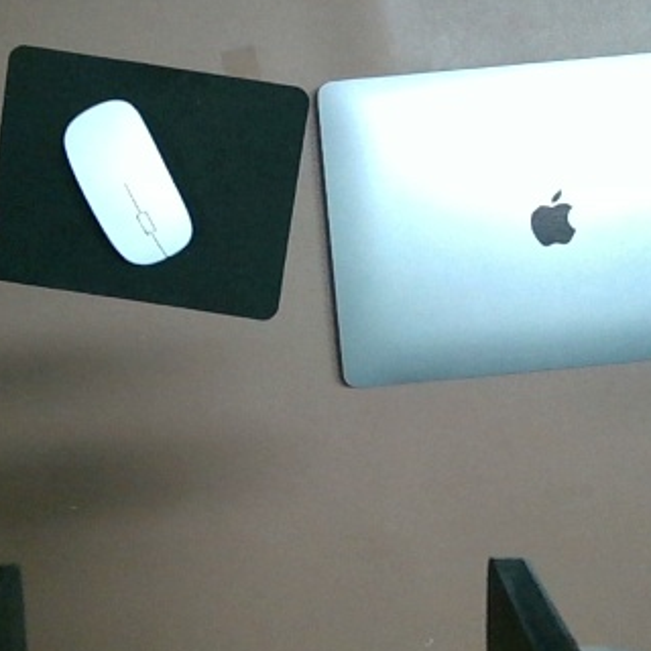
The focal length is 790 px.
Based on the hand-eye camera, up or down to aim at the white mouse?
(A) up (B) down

(A) up

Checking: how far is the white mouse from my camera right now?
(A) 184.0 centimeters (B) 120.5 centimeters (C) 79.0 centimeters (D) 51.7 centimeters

(D) 51.7 centimeters

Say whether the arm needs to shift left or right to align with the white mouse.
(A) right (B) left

(B) left

